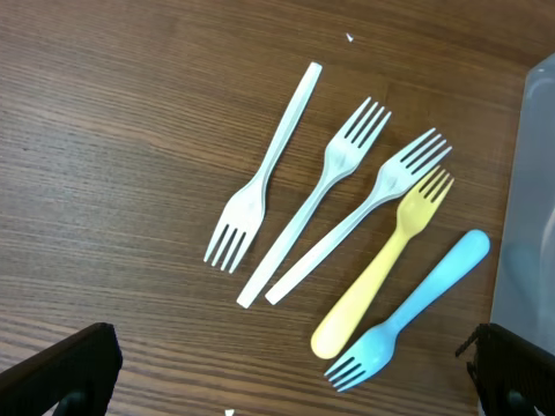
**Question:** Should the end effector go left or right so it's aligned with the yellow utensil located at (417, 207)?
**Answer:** Right, no doubt.

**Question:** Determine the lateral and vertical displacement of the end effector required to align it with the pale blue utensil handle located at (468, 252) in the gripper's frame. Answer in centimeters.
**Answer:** It's 12.6 centimeters right and 7.8 centimeters down in the gripper's frame.

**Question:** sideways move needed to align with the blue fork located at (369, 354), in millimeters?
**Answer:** Just about 48 millimeters right.

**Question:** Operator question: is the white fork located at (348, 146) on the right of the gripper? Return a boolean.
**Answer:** True

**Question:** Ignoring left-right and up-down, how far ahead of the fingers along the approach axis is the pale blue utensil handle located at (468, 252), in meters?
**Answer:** Still 0.163 meters.

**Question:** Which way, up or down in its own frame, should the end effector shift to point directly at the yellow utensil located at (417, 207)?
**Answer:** In the gripper's own frame, the vertical direction toward the yellow utensil located at (417, 207) is down.

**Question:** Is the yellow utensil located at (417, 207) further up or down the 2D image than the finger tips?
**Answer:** The yellow utensil located at (417, 207) is further up in the 2D image.

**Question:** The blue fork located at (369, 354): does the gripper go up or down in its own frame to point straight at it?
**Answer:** To aim directly at the blue fork located at (369, 354), the end effector must shift, in its own frame, down.

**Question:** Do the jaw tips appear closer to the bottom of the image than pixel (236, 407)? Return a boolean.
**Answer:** False.

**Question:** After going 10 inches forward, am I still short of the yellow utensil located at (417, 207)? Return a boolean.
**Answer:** False

